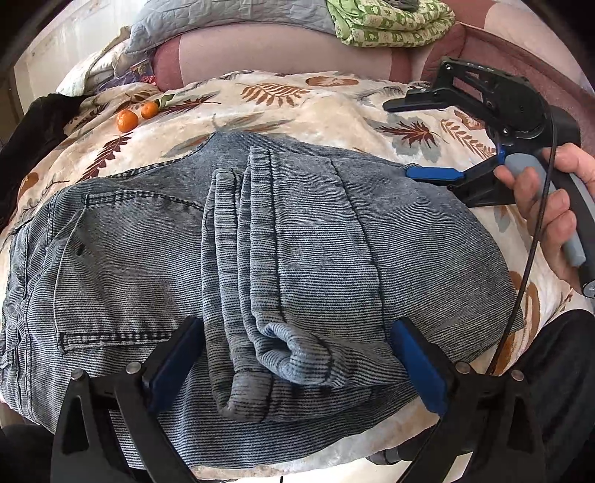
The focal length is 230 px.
Can you tell how far the spot at (241,182) is from the camera, in cm? Roughly is fine. Return JSON. Answer: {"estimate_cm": 15}
How far would I have to move to get from the spot at (225,297) to the spot at (265,360) in a straight line, in cm? Roughly is fine. Return JSON. Answer: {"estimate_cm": 4}
Distance of the spot at (318,371) from the lens, in cm? Roughly is fine. Return JSON. Answer: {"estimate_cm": 8}
